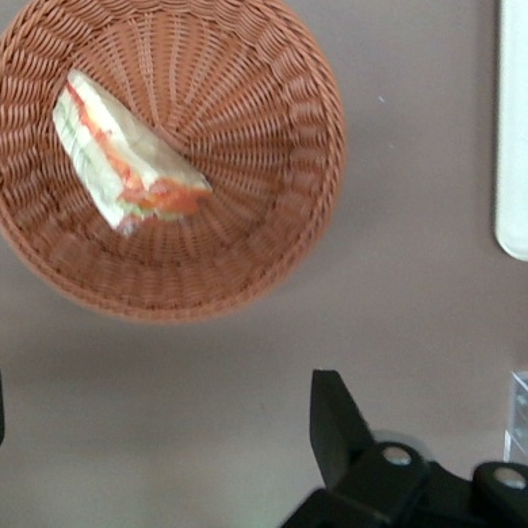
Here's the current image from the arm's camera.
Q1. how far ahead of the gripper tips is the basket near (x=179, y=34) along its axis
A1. I'd say 29.1 centimeters.

